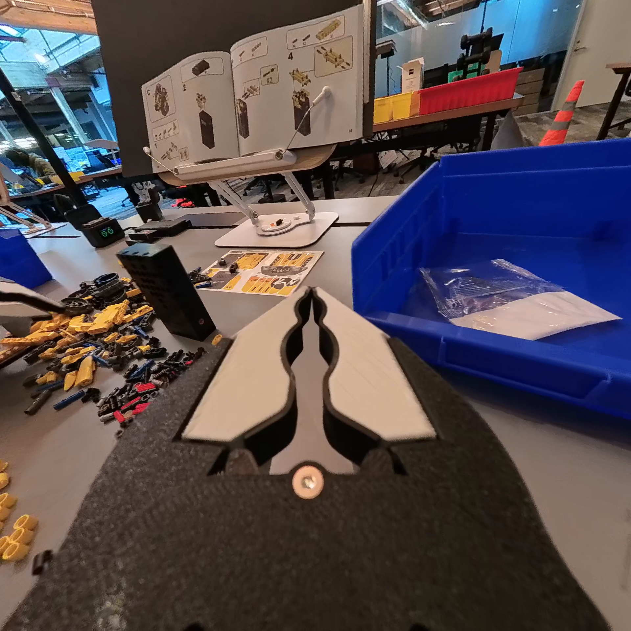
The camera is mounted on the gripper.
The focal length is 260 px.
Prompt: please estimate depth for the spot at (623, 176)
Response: The depth of the spot at (623, 176) is 28cm.

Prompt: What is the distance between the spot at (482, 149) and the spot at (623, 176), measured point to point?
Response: distance from the spot at (482, 149) to the spot at (623, 176) is roughly 165cm

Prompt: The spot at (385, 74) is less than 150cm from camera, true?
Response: No.

